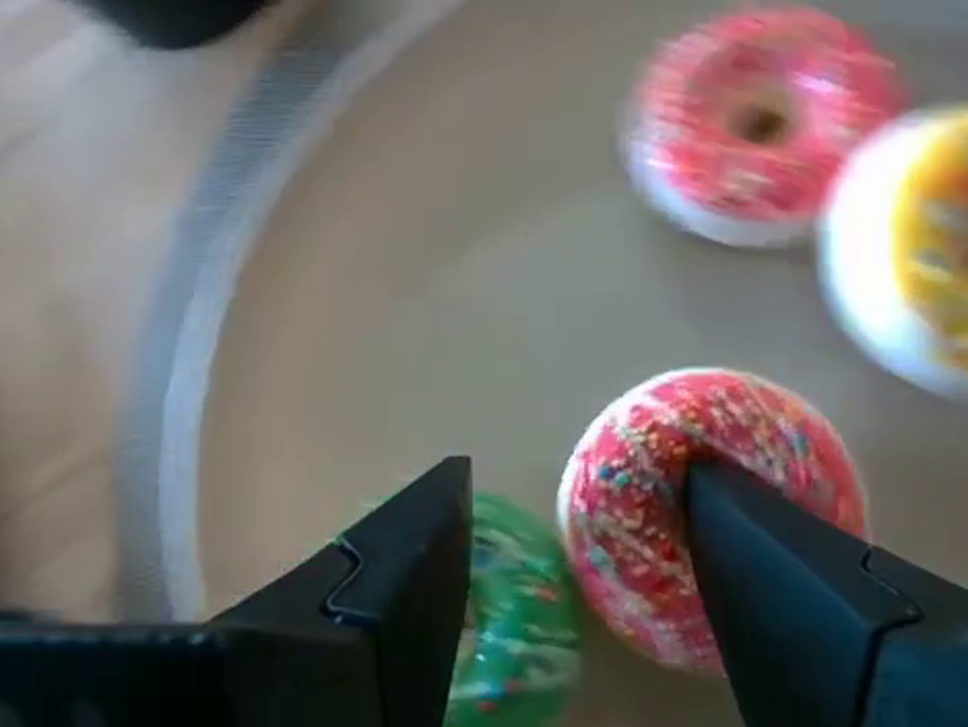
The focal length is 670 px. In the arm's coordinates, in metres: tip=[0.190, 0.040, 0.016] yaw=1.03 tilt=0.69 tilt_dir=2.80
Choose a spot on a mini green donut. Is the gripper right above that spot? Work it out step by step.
Mini green donut: pixel (514, 633)
Spot straight below the gripper: (591, 493)
Offset right in the image ≈ -0.014 m
Offset up in the image ≈ -0.022 m
Image right, in the arm's axes = (cos(yaw), sin(yaw)) = (cos(1.03), sin(1.03)) = (0.515, 0.857)
Image up, in the arm's axes = (-sin(yaw), cos(yaw)) = (-0.857, 0.515)
Move = offset right × image right + offset up × image up = -0.014 × (0.515, 0.857) + (-0.022) × (-0.857, 0.515) = (0.012, -0.023) m
Goal = tip + move = (0.190, 0.040) + (0.012, -0.023) = (0.202, 0.017) m
Length of the move = √(0.012² + (-0.023)²) = 0.026 m
Lined up (within 0.02 m)? 0.026 ≥ 0.02, so no
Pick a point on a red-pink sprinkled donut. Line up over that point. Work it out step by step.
Red-pink sprinkled donut: pixel (640, 517)
Spot straight below the gripper: (591, 493)
Offset right in the image ≈ 0.008 m
Offset up in the image ≈ -0.005 m
Image right, in the arm's axes = (cos(yaw), sin(yaw)) = (cos(1.03), sin(1.03)) = (0.515, 0.857)
Image up, in the arm's axes = (-sin(yaw), cos(yaw)) = (-0.857, 0.515)
Move = offset right × image right + offset up × image up = 0.008 × (0.515, 0.857) + (-0.005) × (-0.857, 0.515) = (0.008, 0.004) m
Goal = tip + move = (0.190, 0.040) + (0.008, 0.004) = (0.198, 0.044) m
Length of the move = √(0.008² + 0.004²) = 0.009 m
Lined up before moving (within 0.02 m)? 0.009 < 0.02, so yes
